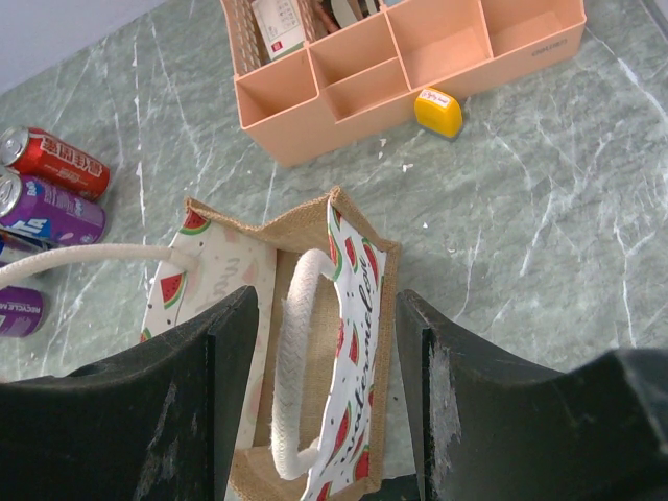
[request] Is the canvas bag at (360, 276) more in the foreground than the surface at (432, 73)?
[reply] Yep
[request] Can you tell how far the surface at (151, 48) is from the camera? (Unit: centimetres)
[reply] ~61.7 cm
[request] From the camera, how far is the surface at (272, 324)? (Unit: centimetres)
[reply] ~42.2 cm
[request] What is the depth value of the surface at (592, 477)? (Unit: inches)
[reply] ~1.6 in
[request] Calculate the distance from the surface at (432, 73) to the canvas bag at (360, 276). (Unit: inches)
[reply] ~9.7 in
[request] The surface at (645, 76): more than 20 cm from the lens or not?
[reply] Yep
